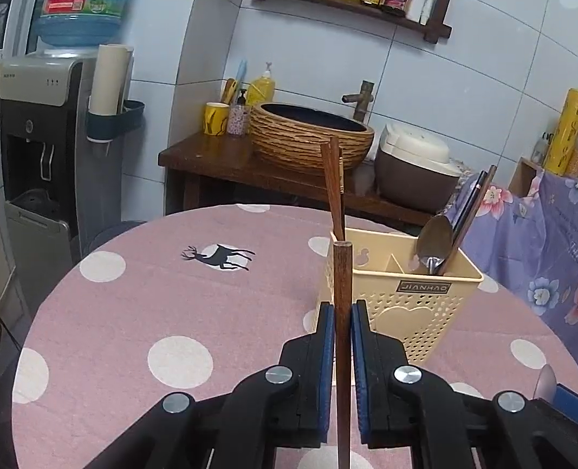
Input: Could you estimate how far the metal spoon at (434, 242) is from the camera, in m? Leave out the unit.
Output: 0.307
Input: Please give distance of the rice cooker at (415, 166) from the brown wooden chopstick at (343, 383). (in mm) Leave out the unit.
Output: 748
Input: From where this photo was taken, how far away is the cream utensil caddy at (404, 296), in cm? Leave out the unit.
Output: 26.9
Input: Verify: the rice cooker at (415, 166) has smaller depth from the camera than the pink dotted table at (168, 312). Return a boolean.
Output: false
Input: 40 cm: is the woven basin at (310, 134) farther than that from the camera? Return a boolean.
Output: true
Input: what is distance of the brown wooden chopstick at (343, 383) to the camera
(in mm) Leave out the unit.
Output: 118
